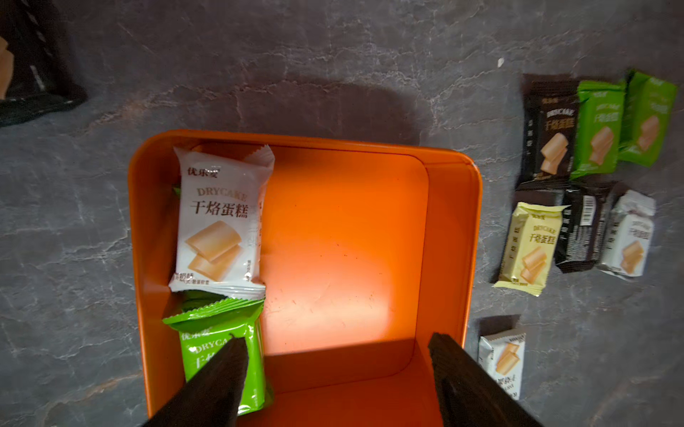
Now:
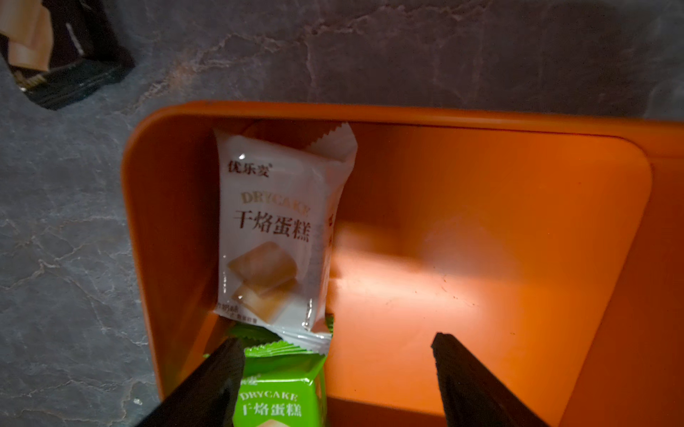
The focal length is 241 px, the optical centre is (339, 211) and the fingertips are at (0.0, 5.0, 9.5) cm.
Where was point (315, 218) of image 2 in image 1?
[250, 201]
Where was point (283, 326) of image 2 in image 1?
[229, 282]
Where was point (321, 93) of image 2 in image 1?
[247, 127]
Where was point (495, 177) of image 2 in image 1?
[356, 178]
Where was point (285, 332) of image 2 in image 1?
[231, 287]
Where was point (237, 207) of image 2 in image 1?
[194, 199]
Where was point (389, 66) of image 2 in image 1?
[291, 113]
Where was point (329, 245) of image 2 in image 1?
[260, 221]
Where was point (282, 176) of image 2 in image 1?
[226, 176]
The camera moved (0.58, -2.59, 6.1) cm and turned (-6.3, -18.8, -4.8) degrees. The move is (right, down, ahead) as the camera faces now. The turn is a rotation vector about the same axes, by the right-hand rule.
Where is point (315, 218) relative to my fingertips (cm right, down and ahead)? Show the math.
Same point in image 1: (250, 201)
Lens distortion: small
With the camera's turn undone = (250, 201) rotated by (6.3, 18.8, 4.8) degrees = (334, 172)
Parallax in y = 172 - 218 = -46 px
Pixels from centre = 172 - 211 = -39 px
Depth = (focal length * move down - pixels from centre * move ahead) / parallax = (241 * (-2.59) - (-39) * 6.1) / (-46) = (-624.19 - (-237.9)) / (-46) = -386.29 / (-46) = 8.4 cm
Right of the camera = (x - centre x) * depth / focal length = (315 - 339) * 8.4 / 241 = -0.8 cm
Down from the camera = (y - centre y) * depth / focal length = (218 - 211) * 8.4 / 241 = 0.2 cm
Offset = (right, down, depth) - fingertips = (-0.8, 0.2, 8.4) - (0.0, 5.0, 9.5) = (-0.8, -4.8, -1.1) cm
Would the fingertips close on that exact spot? no
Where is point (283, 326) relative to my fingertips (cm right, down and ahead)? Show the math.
Same point in image 1: (229, 282)
Lens distortion: small
With the camera's turn undone = (229, 282) rotated by (6.3, 18.8, 4.8) degrees = (312, 244)
Parallax in y = 244 - 326 = -82 px
Pixels from centre = 244 - 211 = 33 px
Depth = (focal length * move down - pixels from centre * move ahead) / parallax = (241 * (-2.59) - 33 * 6.1) / (-82) = (-624.19 - 201.3) / (-82) = -825.49 / (-82) = 10.1 cm
Right of the camera ≈ -2.4 cm
Down from the camera ≈ 4.5 cm
Offset = (right, down, depth) - fingertips = (-2.4, 4.5, 10.1) - (0.0, 5.0, 9.5) = (-2.4, -0.5, 0.6) cm
Would the fingertips close on that exact spot? maybe
